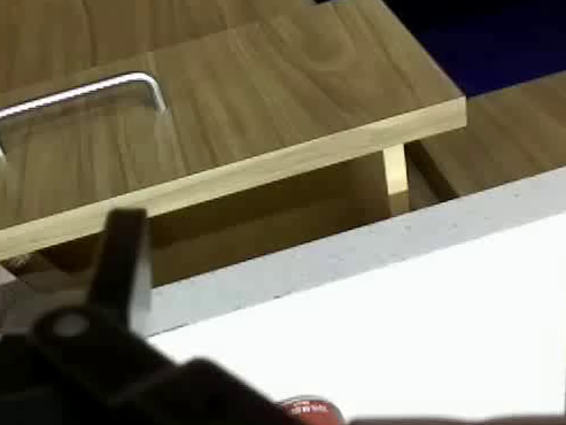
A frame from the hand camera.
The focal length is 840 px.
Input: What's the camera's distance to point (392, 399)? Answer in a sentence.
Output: Seen from the camera, point (392, 399) lies at a depth of 0.538 metres.
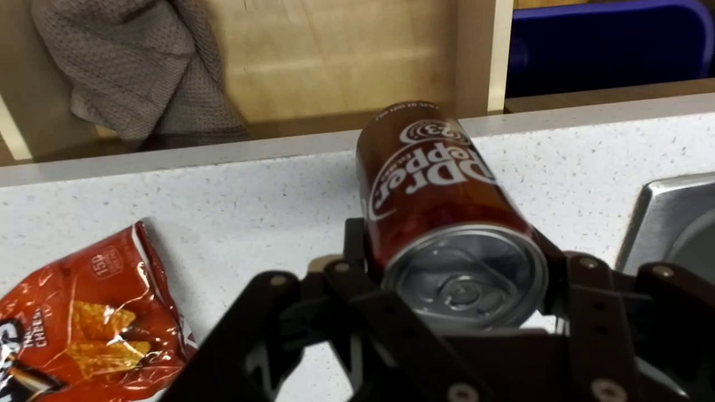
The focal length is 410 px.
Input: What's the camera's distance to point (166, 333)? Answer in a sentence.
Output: Seen from the camera, point (166, 333) lies at a depth of 0.260 metres.
